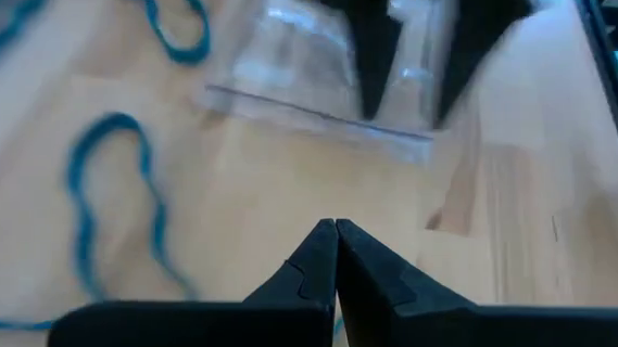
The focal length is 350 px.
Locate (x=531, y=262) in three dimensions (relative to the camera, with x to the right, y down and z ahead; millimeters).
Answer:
(129, 52, 205)

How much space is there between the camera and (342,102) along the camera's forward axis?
10.28 inches

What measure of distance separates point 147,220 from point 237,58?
0.15 metres

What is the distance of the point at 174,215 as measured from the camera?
0.683ft

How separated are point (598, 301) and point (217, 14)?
33.6cm

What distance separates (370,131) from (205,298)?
151 mm

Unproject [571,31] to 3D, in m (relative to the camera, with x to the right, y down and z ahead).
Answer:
(0.230, -0.124, 0.315)

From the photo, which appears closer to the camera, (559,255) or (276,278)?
(276,278)

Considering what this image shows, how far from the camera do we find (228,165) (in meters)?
0.23

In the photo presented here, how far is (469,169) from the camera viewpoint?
23.6 cm

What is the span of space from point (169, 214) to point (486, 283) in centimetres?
18.7

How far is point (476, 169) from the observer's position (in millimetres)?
236

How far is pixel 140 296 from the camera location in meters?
0.18

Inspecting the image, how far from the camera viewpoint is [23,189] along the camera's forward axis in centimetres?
21.1

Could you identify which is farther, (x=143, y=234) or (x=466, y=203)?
(x=466, y=203)

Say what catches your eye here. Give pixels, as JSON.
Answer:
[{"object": "clear bag", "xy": [316, 80]}]

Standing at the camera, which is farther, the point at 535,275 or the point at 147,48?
the point at 147,48

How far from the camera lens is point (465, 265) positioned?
202 millimetres
